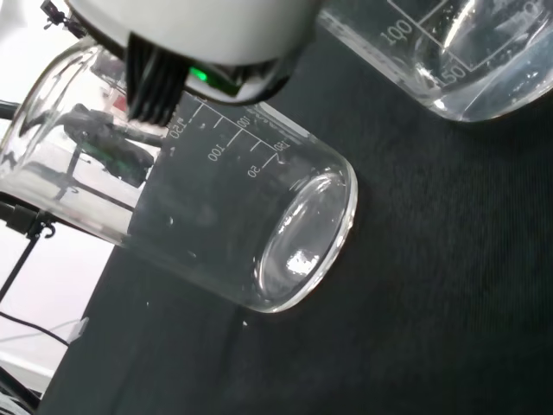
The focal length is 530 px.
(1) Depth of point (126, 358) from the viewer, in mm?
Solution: Around 303 mm.
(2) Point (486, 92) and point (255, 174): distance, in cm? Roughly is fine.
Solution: Around 8 cm.
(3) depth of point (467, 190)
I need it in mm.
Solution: Around 130 mm.
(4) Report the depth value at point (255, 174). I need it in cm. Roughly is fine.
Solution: Around 18 cm.
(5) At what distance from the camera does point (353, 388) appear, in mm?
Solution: Around 129 mm.
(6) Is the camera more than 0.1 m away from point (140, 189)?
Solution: Yes.
